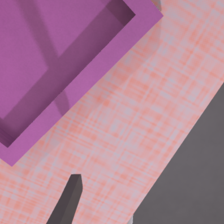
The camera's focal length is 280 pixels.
Distance of the tray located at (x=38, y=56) from the lens in cm?
Answer:
Approx. 13.0 cm.
The tray: lateral and vertical shift needed to align the TCP in cm?
Answer:
Left 6.3 cm, up 4.9 cm.
